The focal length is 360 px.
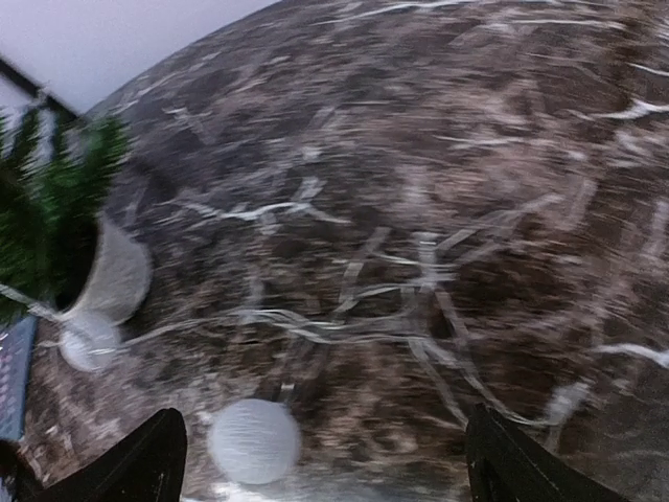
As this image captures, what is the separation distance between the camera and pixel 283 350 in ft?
0.74

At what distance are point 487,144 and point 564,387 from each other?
0.517 ft

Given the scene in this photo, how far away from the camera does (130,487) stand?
0.07 metres

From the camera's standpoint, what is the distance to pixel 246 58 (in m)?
0.40

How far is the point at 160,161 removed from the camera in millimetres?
389

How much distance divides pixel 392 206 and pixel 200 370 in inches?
7.20

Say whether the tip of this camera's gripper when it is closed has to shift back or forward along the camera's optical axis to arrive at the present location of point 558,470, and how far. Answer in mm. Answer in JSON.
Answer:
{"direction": "back", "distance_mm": 37}

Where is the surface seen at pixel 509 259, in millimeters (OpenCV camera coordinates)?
(104, 5, 184)

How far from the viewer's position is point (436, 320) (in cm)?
19.1

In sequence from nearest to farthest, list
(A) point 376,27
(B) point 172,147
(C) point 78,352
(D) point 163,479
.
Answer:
(D) point 163,479 < (C) point 78,352 < (A) point 376,27 < (B) point 172,147

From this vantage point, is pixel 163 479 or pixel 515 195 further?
pixel 515 195

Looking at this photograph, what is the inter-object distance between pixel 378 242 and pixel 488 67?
17.0cm

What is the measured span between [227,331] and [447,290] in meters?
0.16

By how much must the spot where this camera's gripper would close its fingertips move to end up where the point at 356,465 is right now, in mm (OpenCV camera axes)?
(18, 68, 83)

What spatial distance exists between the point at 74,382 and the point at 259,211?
0.973 ft

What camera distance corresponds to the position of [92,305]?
257 millimetres

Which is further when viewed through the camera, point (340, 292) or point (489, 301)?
point (340, 292)

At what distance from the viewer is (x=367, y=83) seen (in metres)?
0.29

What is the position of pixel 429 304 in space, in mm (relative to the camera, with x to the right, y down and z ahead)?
(59, 30, 196)

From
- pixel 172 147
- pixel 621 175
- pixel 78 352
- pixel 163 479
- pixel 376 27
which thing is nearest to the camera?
pixel 163 479

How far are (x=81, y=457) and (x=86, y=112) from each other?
751 millimetres

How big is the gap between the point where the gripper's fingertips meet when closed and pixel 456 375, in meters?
0.11

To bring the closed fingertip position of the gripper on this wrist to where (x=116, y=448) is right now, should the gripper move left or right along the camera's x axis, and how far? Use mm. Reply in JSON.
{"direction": "left", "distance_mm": 51}

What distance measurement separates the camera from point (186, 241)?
1.014 ft

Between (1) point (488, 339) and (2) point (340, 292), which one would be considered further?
(2) point (340, 292)

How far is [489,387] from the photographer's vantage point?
0.16 m

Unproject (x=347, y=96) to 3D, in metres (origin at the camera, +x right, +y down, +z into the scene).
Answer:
(0.020, -0.134, 0.290)
